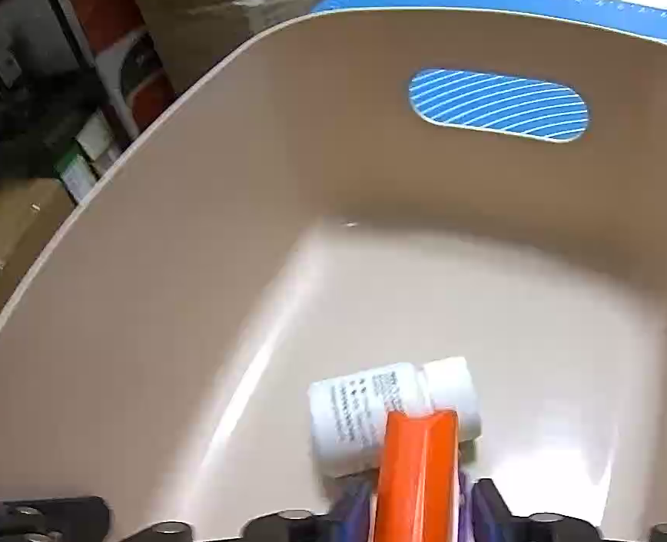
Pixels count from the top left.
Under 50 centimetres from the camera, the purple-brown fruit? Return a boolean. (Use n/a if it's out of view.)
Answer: n/a
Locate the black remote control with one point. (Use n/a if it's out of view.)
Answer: n/a
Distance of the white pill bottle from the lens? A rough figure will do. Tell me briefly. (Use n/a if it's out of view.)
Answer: Roughly 20 centimetres.
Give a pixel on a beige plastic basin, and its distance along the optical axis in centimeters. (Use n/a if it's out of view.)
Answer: (310, 145), 28 centimetres
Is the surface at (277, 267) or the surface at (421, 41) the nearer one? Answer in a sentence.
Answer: The surface at (421, 41) is in front.
